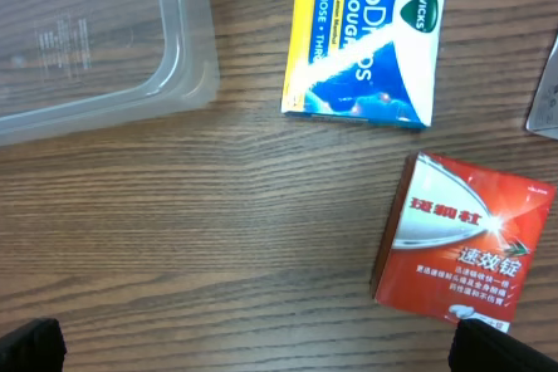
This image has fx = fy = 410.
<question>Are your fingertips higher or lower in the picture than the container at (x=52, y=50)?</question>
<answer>Lower.</answer>
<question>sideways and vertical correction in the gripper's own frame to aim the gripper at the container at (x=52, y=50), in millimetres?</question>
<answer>Left by 145 mm, up by 42 mm.</answer>
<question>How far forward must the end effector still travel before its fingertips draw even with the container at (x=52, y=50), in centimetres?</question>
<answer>23.5 cm.</answer>
